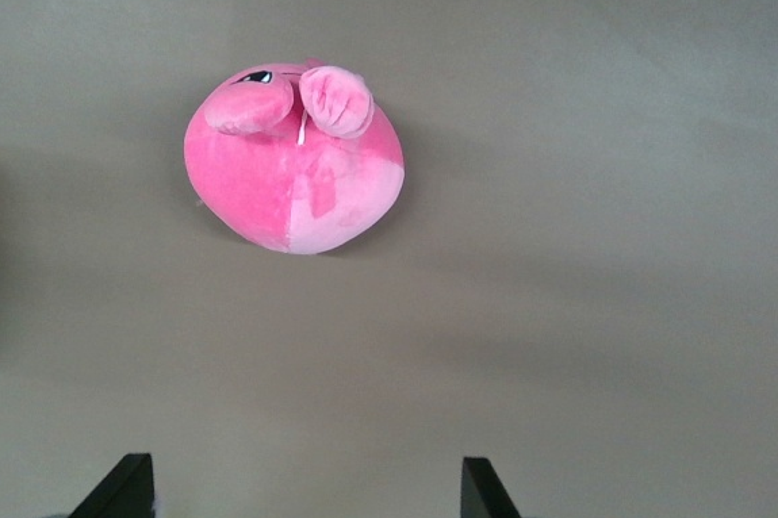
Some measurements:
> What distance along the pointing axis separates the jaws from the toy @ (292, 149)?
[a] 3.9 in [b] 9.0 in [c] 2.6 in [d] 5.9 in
b
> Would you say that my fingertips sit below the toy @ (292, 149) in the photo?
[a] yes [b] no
a
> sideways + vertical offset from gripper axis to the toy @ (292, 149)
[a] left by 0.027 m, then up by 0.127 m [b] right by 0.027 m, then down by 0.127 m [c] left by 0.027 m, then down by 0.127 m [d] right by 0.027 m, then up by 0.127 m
a
